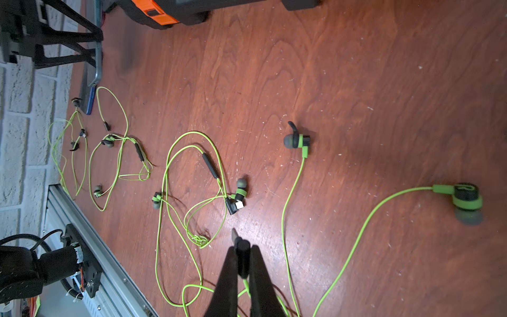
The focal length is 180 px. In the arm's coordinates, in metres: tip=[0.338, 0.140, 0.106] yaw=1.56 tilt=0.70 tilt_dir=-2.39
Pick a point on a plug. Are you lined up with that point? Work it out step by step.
Plug: pixel (242, 252)
Going straight down, the gripper lands at: (293, 212)
Error right in the picture: about 0.004 m
Error up in the picture: about 0.008 m, after correcting for the viewing angle (in raw pixels, the point is below the landing spot)
Picture right, in the arm's axes = (cos(yaw), sin(yaw)) = (cos(1.56), sin(1.56)) = (0.011, 1.000)
Picture up, in the arm's axes = (-sin(yaw), cos(yaw)) = (-1.000, 0.011)
Move = error right * picture right + error up * picture up = 0.004 * (0.011, 1.000) + 0.008 * (-1.000, 0.011) = (-0.008, 0.004) m
New position = tip + move = (0.338, 0.140) + (-0.008, 0.004) = (0.330, 0.144) m
Distance to move = sqrt((-0.008)^2 + 0.004^2) = 0.009 m
Lined up (within 0.02 m)? 0.009 < 0.02, so yes
